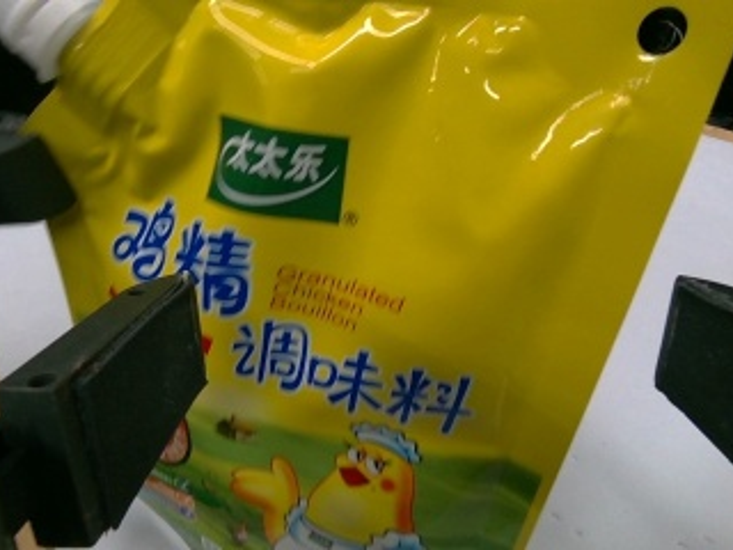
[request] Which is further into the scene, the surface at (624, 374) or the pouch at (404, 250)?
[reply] The surface at (624, 374).
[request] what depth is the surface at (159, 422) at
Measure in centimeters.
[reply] 7.7 centimeters.
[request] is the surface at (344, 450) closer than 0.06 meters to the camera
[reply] No.
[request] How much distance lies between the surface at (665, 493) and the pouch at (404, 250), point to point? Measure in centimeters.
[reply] 17.0 centimeters.
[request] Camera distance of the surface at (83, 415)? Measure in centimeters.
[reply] 6.1 centimeters.
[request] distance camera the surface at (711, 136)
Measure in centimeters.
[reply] 38.8 centimeters.
